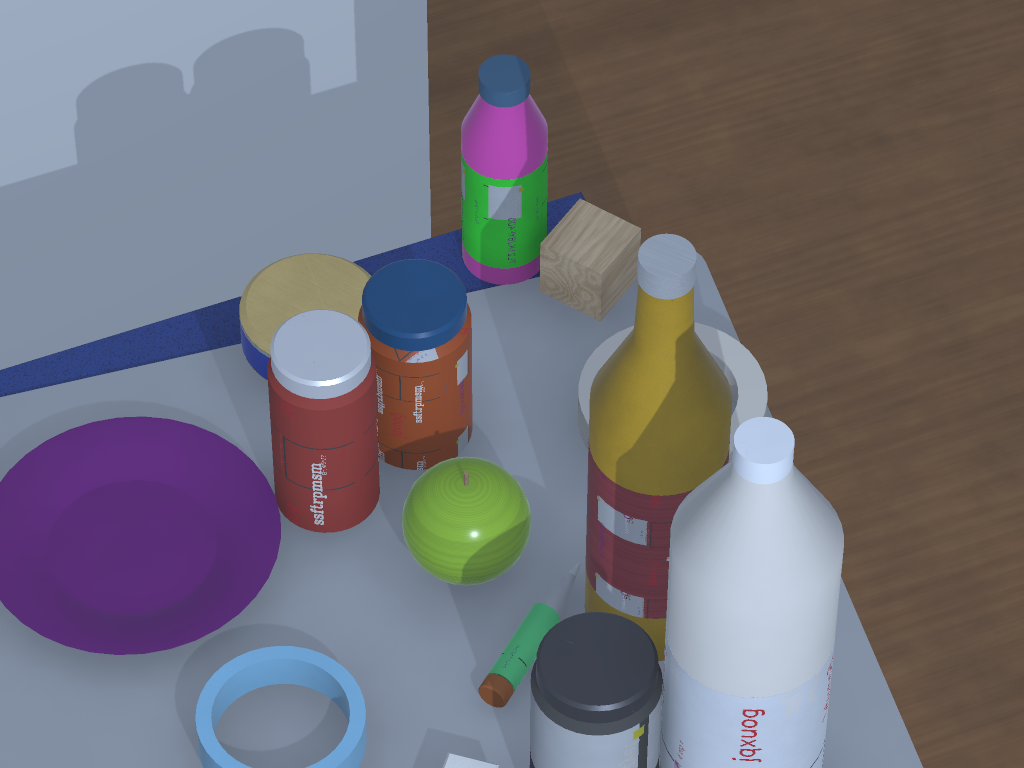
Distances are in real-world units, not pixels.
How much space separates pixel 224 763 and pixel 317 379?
21.6cm

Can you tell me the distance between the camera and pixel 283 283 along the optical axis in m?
2.62

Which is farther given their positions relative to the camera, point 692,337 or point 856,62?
point 856,62

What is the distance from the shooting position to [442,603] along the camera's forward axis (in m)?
2.52

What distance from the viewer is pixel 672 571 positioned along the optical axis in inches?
88.97

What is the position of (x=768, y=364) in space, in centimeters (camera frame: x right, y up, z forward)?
(20.2, 1.5, 351.8)

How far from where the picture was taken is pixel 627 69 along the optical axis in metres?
3.72

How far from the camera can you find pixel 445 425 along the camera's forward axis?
2.55 metres

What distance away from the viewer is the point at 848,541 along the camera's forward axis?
3.41 m

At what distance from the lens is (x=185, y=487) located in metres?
2.56

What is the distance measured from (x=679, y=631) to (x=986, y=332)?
1303 millimetres

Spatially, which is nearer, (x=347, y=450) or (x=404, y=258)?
(x=347, y=450)

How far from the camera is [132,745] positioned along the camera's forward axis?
8.057 feet

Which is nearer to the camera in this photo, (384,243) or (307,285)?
(307,285)

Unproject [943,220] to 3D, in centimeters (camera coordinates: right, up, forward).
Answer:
(35.0, 13.3, 361.5)

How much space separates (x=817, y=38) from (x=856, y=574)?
564 mm

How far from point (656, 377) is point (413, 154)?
2.572ft
